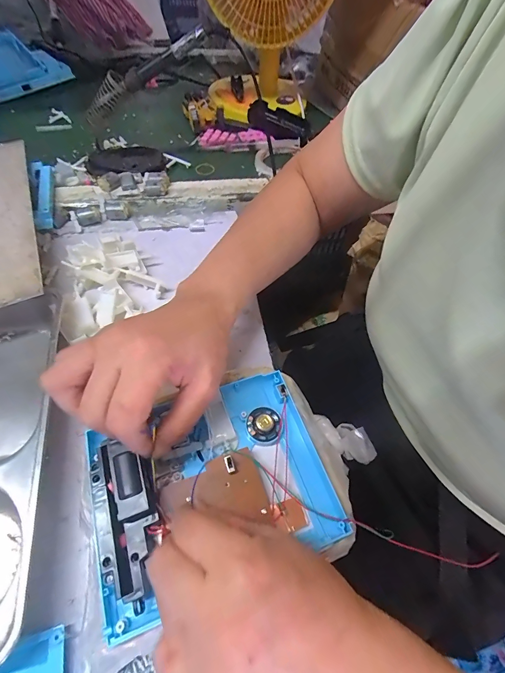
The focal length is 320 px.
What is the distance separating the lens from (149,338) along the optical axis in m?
0.19

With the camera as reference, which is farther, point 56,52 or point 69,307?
point 56,52

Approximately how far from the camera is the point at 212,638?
0.466 feet

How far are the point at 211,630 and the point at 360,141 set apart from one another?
335 mm

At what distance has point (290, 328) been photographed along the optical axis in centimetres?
109.8

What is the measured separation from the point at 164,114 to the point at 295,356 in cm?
57.9

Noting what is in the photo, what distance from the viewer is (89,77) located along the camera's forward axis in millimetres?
750

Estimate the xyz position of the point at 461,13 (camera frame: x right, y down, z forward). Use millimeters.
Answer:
(119, -184, 184)

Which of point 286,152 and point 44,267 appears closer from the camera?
point 44,267

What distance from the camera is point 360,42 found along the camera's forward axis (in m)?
0.55

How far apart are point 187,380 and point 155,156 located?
0.45 metres

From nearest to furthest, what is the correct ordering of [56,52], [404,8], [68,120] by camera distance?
1. [404,8]
2. [68,120]
3. [56,52]

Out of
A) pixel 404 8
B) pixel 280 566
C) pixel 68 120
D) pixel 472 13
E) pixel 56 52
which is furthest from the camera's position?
pixel 56 52

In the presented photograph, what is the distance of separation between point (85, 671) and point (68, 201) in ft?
1.57

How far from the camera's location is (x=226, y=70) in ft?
2.52

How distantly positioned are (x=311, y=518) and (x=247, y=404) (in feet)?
0.32

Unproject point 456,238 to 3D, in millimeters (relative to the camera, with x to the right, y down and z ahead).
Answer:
(122, -58, 194)

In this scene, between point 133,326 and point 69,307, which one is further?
point 69,307

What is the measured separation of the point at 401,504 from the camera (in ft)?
1.02

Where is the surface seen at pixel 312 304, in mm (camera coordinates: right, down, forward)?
(208, -109, 1112)

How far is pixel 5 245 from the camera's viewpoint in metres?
0.33

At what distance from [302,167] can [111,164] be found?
0.32 m

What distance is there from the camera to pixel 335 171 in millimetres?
313
